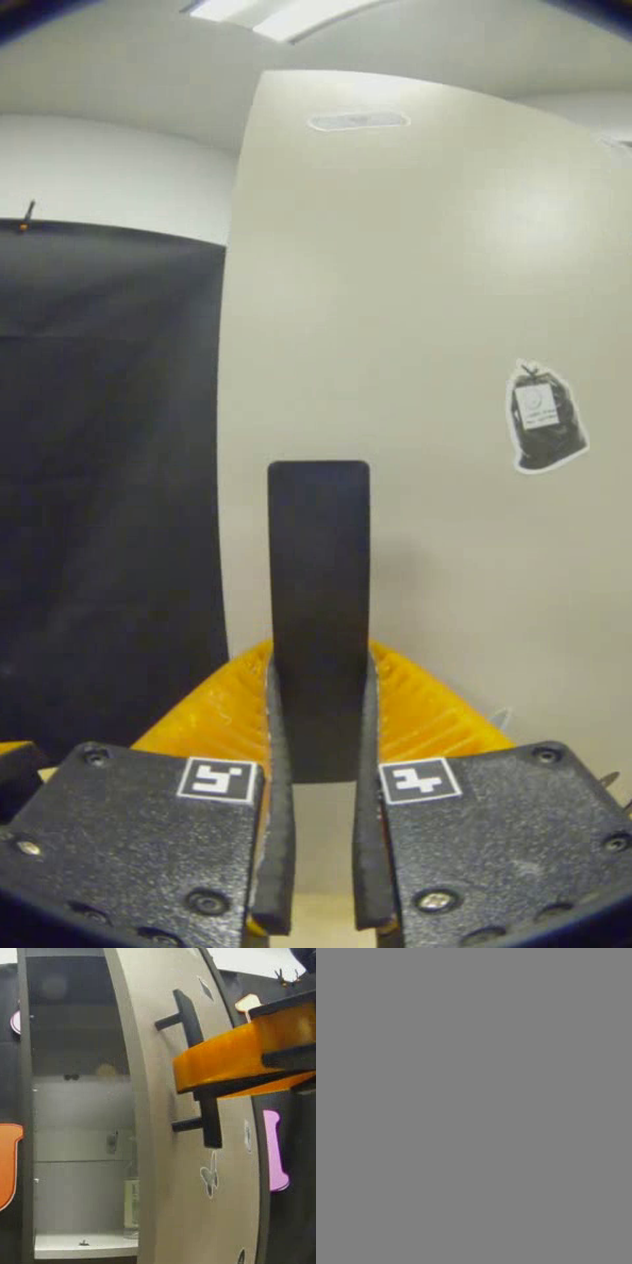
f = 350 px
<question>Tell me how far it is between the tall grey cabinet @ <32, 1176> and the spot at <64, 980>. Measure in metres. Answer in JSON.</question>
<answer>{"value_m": 0.468}</answer>
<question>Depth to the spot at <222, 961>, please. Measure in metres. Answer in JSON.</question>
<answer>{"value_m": 1.615}</answer>
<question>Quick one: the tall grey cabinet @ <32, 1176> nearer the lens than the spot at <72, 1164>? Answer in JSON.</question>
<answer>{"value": true}</answer>
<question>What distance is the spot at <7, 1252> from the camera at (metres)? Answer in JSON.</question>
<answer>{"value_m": 0.715}</answer>
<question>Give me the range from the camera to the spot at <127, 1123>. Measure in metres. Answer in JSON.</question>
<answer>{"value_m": 0.747}</answer>
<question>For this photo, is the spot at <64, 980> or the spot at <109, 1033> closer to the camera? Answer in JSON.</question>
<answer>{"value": "spot at <64, 980>"}</answer>
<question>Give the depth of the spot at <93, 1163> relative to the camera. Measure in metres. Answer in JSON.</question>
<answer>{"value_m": 0.698}</answer>
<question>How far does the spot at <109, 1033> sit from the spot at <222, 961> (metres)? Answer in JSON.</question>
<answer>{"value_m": 1.141}</answer>
